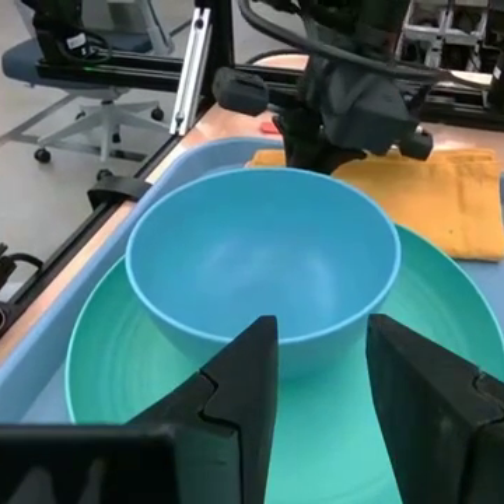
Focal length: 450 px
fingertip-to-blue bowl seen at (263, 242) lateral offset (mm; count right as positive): -19
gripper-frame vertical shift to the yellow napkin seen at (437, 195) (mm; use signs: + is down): 31
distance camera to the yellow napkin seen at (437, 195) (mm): 384
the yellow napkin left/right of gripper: right
